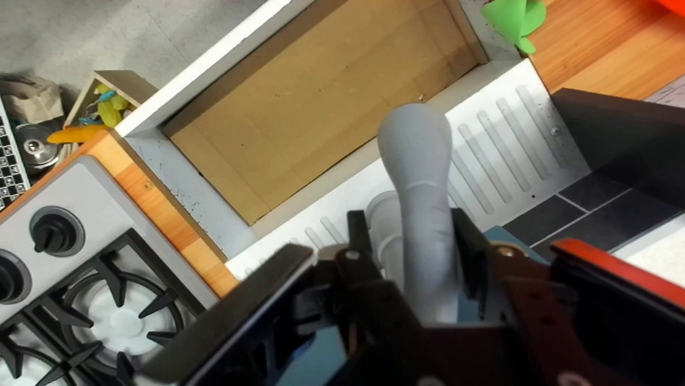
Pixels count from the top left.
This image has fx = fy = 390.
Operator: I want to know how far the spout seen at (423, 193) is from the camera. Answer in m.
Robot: Estimated at 0.158 metres.
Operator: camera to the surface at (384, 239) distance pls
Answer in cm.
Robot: Roughly 29.6 centimetres from the viewpoint.
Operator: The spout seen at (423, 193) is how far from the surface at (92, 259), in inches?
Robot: 13.3 inches
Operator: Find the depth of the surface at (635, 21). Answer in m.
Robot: It's 0.311 metres away.
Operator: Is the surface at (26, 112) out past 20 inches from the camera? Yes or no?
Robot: yes
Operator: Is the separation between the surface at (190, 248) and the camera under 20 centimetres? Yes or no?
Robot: no
